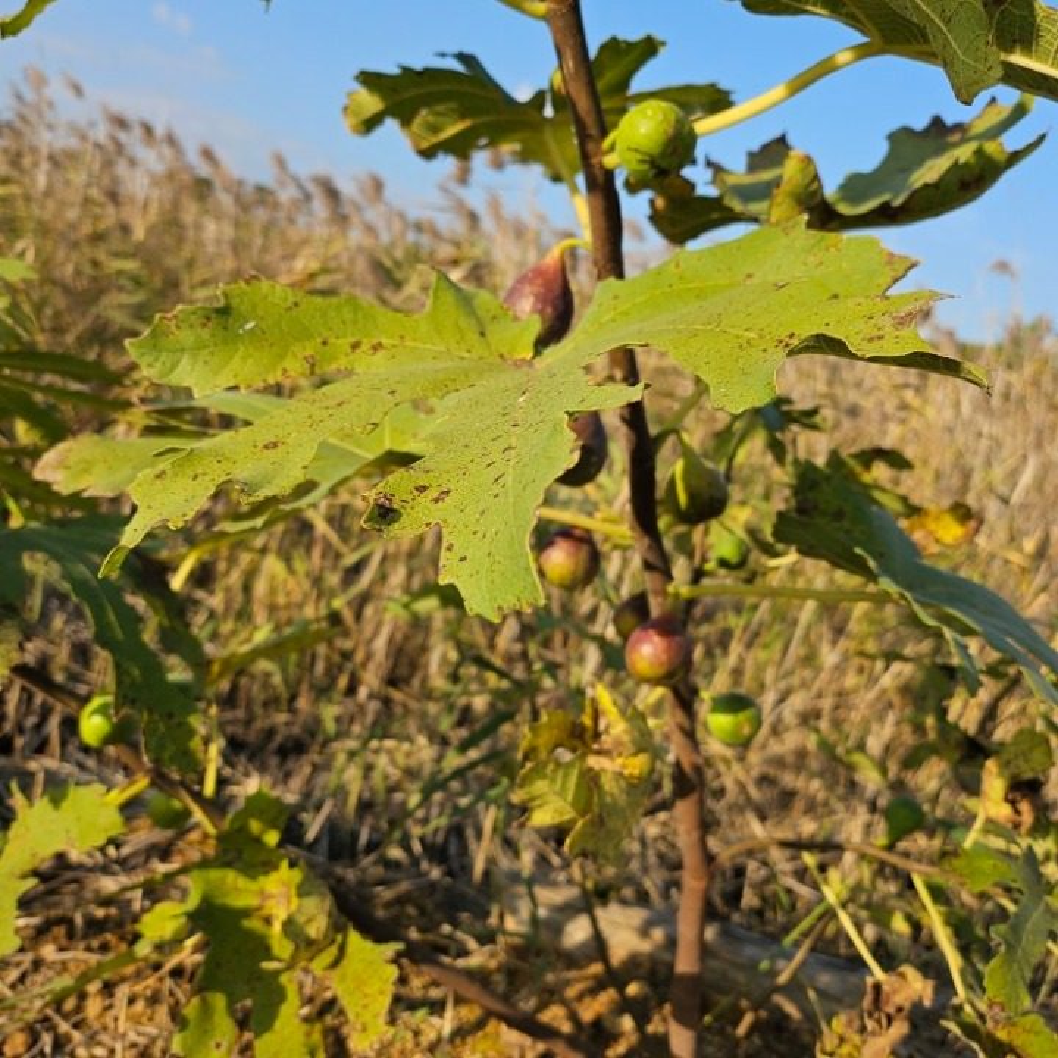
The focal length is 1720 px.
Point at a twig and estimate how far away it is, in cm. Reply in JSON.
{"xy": [828, 847], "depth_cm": 89.9}
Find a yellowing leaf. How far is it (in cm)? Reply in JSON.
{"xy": [944, 525], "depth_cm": 104.4}
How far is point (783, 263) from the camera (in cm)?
72.6
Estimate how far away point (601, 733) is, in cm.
87.3
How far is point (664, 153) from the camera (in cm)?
78.1
